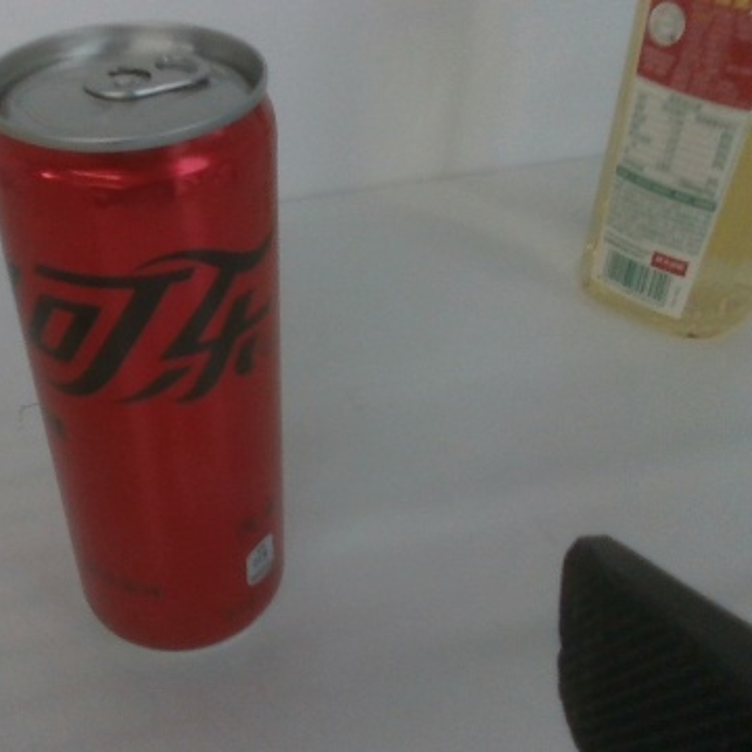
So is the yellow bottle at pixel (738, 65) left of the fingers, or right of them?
right
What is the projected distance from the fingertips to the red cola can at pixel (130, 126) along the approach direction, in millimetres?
63 millimetres
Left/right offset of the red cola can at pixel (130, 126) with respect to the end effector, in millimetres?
24 millimetres to the left
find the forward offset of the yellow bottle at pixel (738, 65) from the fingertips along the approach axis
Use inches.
7.7 inches
